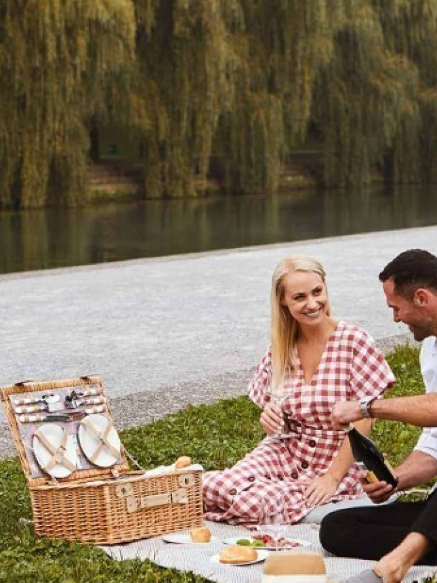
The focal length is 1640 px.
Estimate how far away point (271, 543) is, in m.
6.090
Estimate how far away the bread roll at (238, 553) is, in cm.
582.0
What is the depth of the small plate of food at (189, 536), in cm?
627.3
